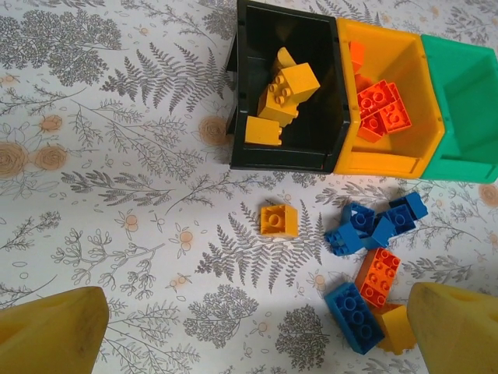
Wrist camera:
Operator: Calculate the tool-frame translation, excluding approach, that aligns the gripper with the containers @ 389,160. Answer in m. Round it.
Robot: Go 0.16 meters to the right and 0.06 meters down.
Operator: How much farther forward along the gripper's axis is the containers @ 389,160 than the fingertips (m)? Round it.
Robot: Approx. 0.27 meters.
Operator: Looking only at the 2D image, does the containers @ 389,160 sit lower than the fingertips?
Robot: No.
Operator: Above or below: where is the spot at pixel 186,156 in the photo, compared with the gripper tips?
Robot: In the photo, the spot at pixel 186,156 is above the gripper tips.
